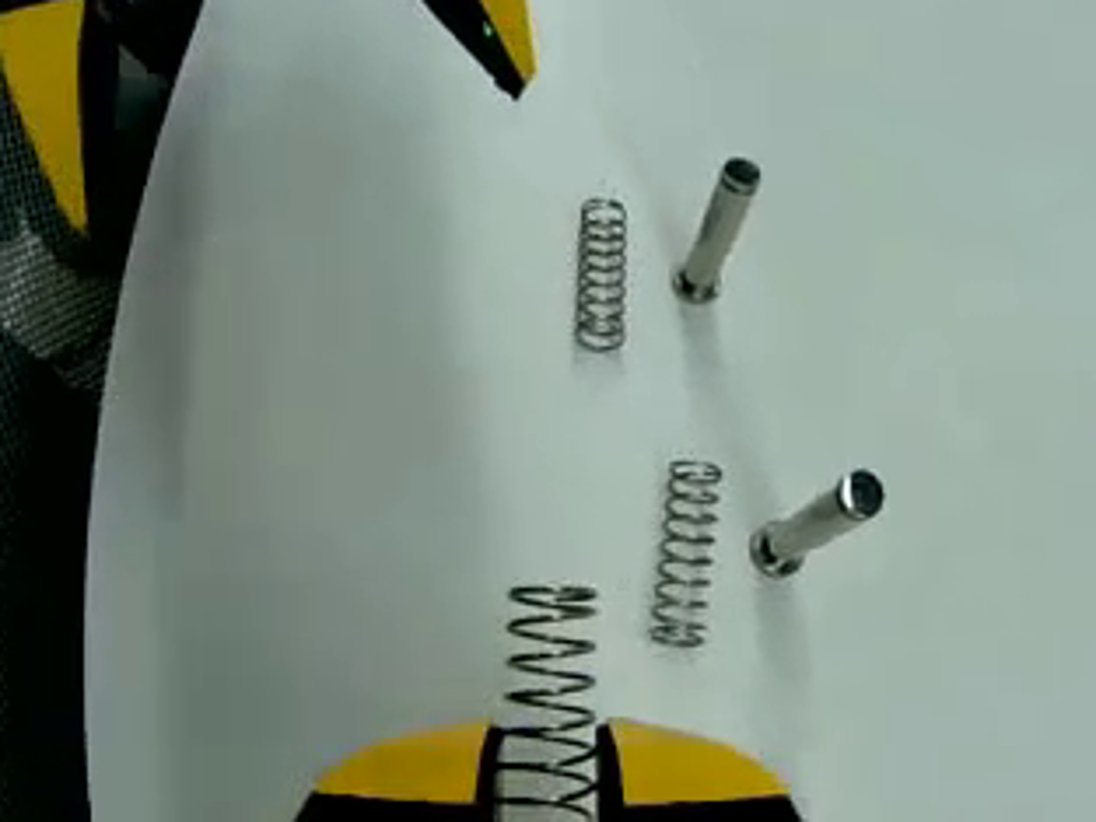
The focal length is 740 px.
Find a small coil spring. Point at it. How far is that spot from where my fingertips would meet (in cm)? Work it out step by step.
Where the fingertips would meet: pixel (574, 714), depth ~ 12.5 cm
Small coil spring: pixel (691, 491), depth ~ 21.4 cm
Ahead = object depth - fingertip depth = 21.4 - 12.5 = 8.9 cm
Right of the fingertips ~ 3.7 cm
Down from the fingertips ~ -2.8 cm
Total distance = sqrt(ahead**2 + right**2 + down**2) = sqrt(8.9**2 + 3.7**2 + (-2.8)**2) = 10.0 cm
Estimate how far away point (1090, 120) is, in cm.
32.3
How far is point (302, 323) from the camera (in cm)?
22.9
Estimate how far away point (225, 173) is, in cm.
25.6
